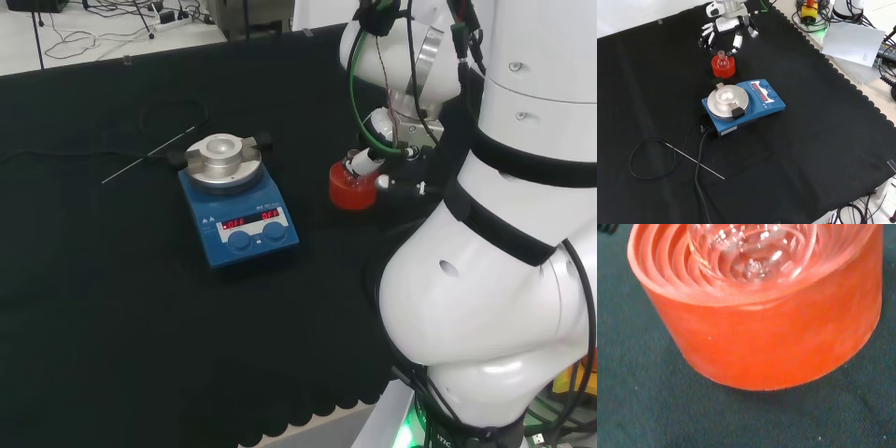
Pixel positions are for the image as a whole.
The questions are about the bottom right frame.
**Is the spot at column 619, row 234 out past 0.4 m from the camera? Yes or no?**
No.

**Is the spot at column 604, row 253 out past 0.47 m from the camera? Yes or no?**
No.

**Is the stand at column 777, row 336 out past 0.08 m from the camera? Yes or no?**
Yes.

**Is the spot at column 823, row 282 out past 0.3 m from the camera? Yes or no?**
No.

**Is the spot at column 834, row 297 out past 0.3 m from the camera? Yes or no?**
No.

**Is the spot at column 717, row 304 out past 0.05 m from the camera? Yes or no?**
Yes.

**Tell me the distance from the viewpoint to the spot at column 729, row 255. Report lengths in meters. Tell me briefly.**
The depth is 0.152 m.

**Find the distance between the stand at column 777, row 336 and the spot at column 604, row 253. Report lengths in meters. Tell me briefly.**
It's about 0.155 m.

